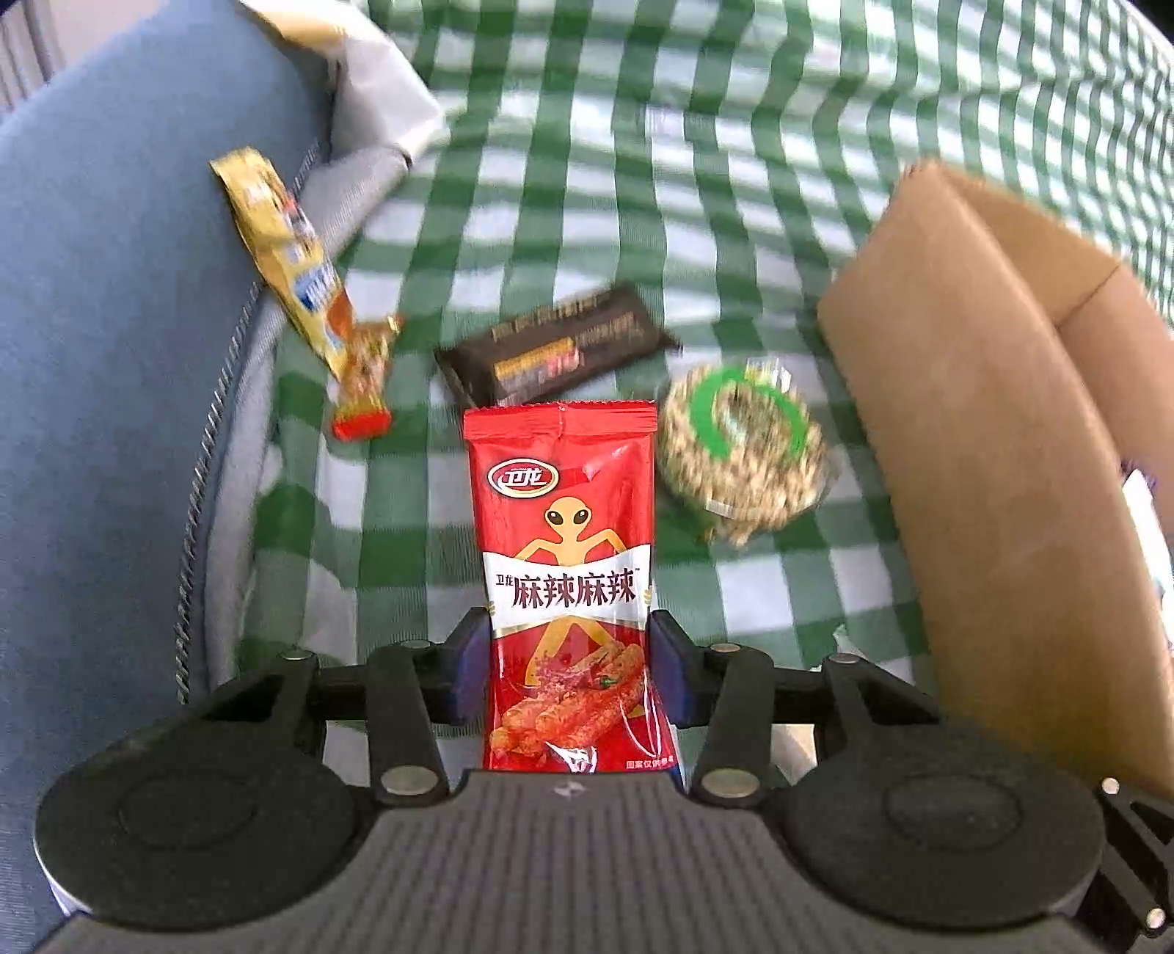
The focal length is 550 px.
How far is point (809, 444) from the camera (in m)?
0.237
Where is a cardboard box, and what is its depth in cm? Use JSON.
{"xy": [991, 478], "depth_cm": 18.4}
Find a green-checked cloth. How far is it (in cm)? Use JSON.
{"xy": [588, 184], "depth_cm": 32.4}
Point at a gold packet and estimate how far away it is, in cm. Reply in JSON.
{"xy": [294, 272], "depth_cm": 20.6}
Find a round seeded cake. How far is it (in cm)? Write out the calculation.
Location: (742, 456)
Opposite edges: (690, 371), (786, 525)
Apparent size = √((786 − 690)² + (525 − 371)²) = 181 px
Actual size ≈ 8.2 cm
Distance = focal length × actual size ÷ apparent size = 550 × 8.2 ÷ 181 = 24.9 cm
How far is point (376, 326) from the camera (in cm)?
25.3
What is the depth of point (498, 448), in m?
0.163
